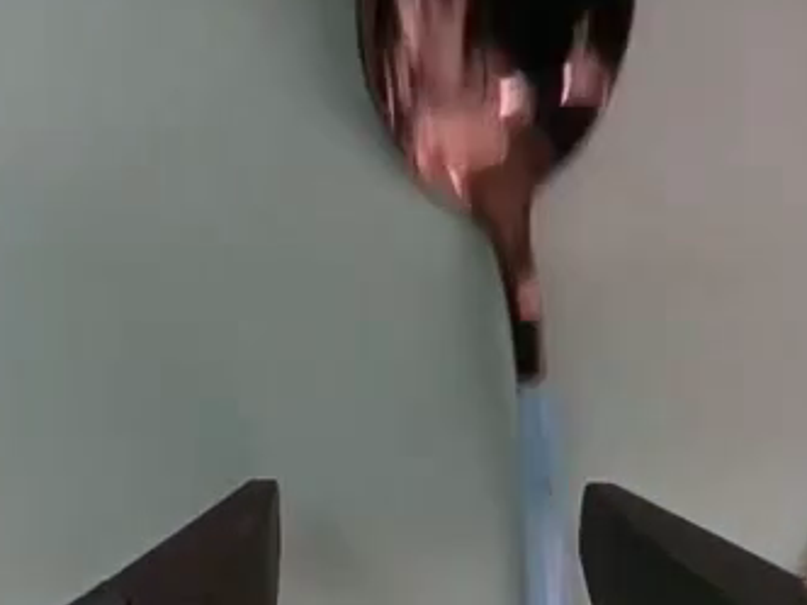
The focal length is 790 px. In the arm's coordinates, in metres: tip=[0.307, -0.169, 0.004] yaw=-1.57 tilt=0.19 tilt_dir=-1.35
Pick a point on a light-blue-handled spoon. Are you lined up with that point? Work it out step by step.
Light-blue-handled spoon: at (497, 8)
Where the gripper would land: (415, 481)
Error right in the picture ~ 0.005 m
Error up in the picture ~ 0.064 m
Picture right, in the arm's axes = (cos(yaw), sin(yaw)) = (cos(-1.57), sin(-1.57)) = (0.001, -1.000)
Picture up, in the arm's axes = (-sin(yaw), cos(yaw)) = (1.000, 0.001)
Move = error right * picture right + error up * picture up = 0.005 * (0.001, -1.000) + 0.064 * (1.000, 0.001) = (0.064, -0.005) m
Goal = tip + move = (0.307, -0.169) + (0.064, -0.005) = (0.371, -0.174) m
Length of the move = sqrt(0.064**2 + (-0.005)**2) = 0.064 m
Lined up (within 0.02 m)? 0.064 >= 0.02, so no
